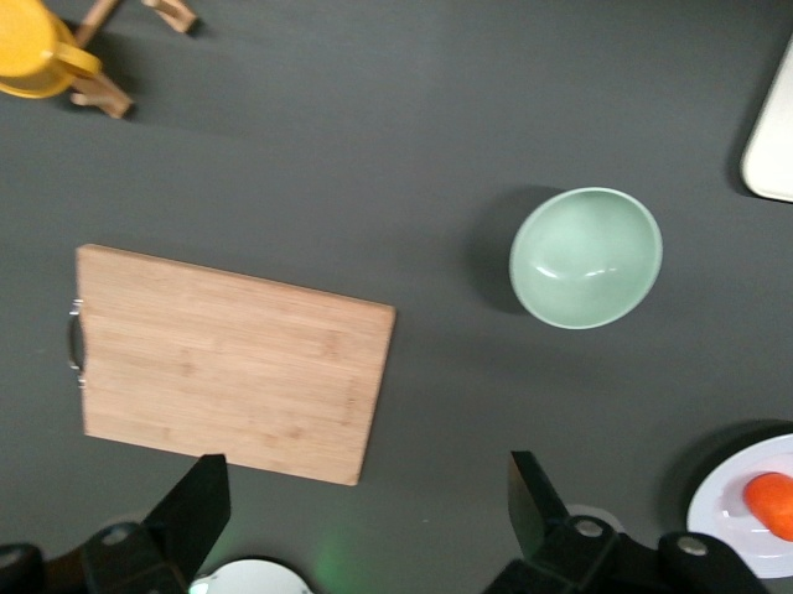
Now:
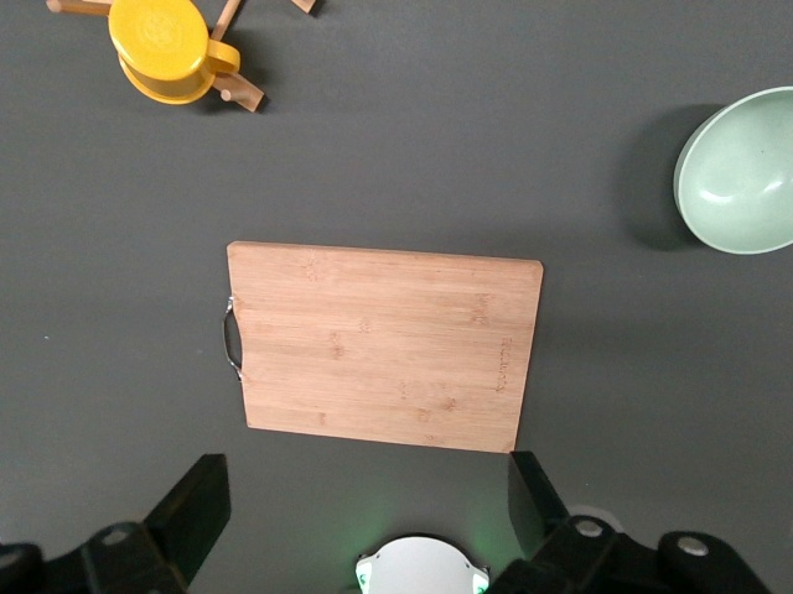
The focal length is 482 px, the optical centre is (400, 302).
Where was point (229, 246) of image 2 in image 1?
[80, 249]
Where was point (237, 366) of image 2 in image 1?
[79, 371]
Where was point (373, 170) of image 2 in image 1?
[238, 196]
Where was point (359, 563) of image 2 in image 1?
[195, 583]
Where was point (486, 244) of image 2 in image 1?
[343, 283]
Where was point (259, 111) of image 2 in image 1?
[125, 118]
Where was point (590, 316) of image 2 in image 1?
[436, 363]
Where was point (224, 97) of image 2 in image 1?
[77, 101]
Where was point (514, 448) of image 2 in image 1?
[358, 480]
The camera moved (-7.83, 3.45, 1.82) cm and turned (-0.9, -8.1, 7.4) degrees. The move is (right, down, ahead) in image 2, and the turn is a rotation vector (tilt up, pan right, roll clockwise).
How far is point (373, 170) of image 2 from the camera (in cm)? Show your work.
Same point in image 1: (238, 196)
Lens distortion: small
Without the rotation = (238, 196) rotated by (0.9, 8.1, -7.4) degrees = (298, 209)
Parallax in x = 298 - 373 = -75 px
Pixels from centre = 298 - 400 = -102 px
Depth = (focal length * move right - pixels from centre * move ahead) / parallax = (482 * (-7.83) - (-102) * 1.82) / (-75) = (-3774.06 - (-185.64)) / (-75) = -3588.42 / (-75) = 47.8 cm
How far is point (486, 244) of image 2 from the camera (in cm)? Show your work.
Same point in image 1: (343, 283)
Lens distortion: small
Without the rotation = (343, 283) rotated by (0.9, 8.1, -7.4) degrees = (409, 279)
Parallax in x = 409 - 486 = -77 px
Pixels from centre = 409 - 400 = 9 px
Depth = (focal length * move right - pixels from centre * move ahead) / parallax = (482 * (-7.83) - 9 * 1.82) / (-77) = (-3774.06 - 16.38) / (-77) = -3790.44 / (-77) = 49.2 cm
